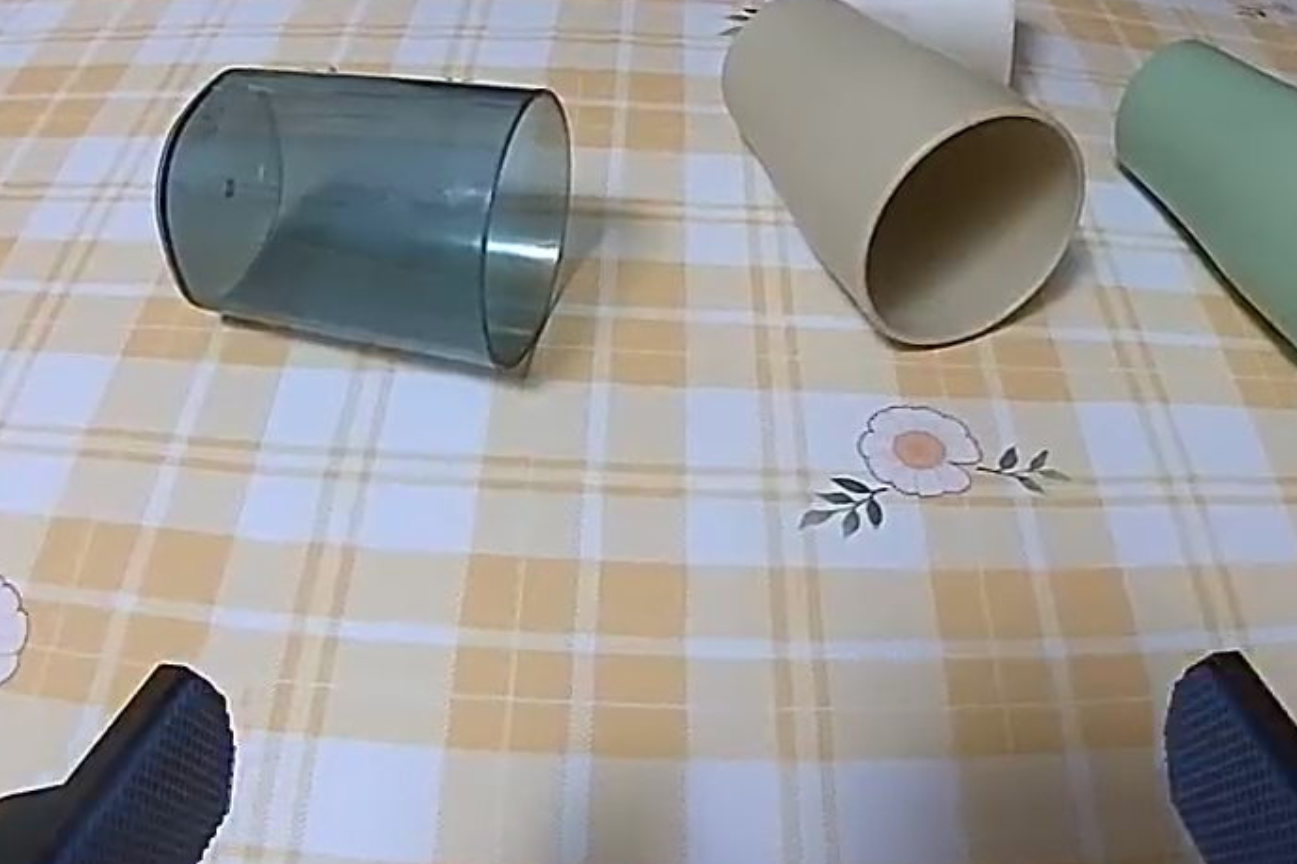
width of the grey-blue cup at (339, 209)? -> Approximately 0.065 meters.
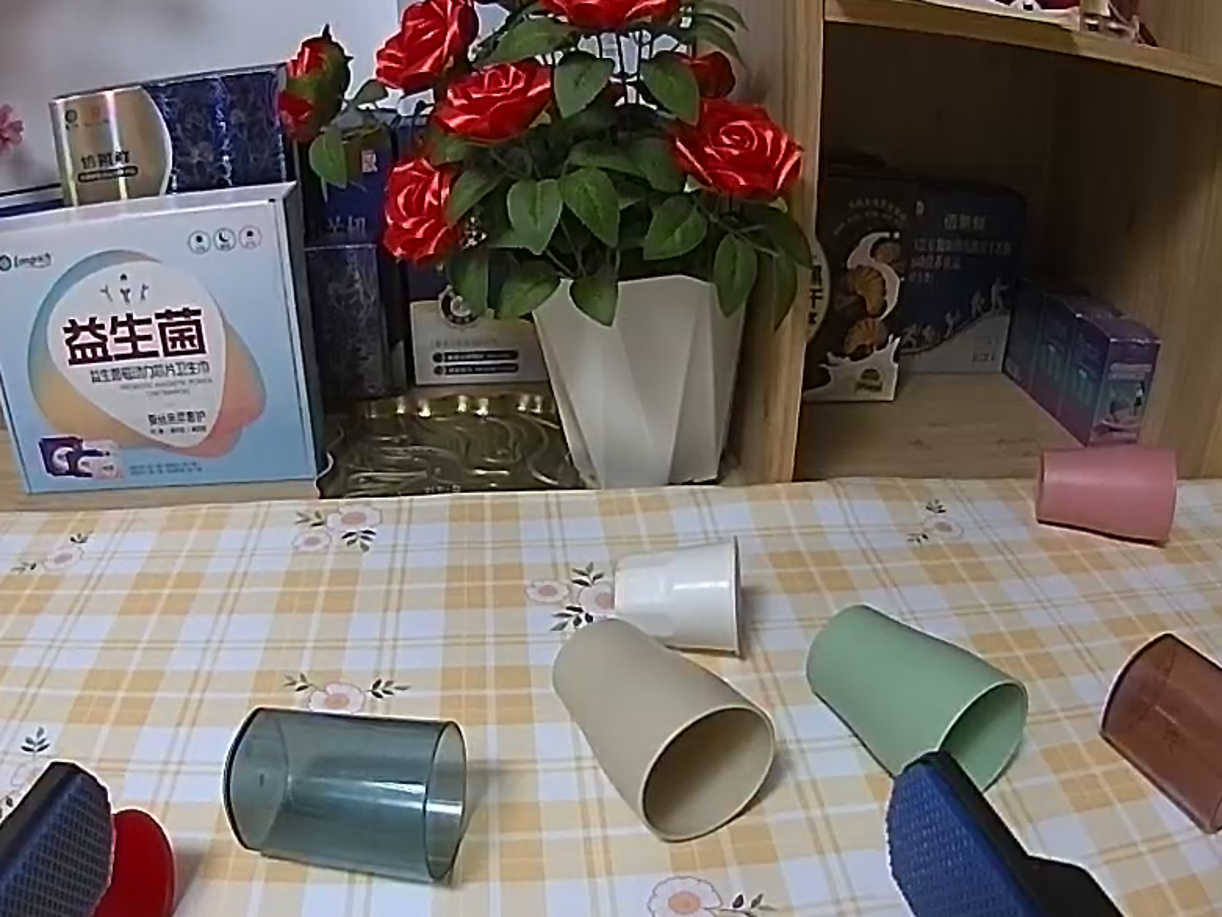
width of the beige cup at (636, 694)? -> Approximately 0.063 meters.
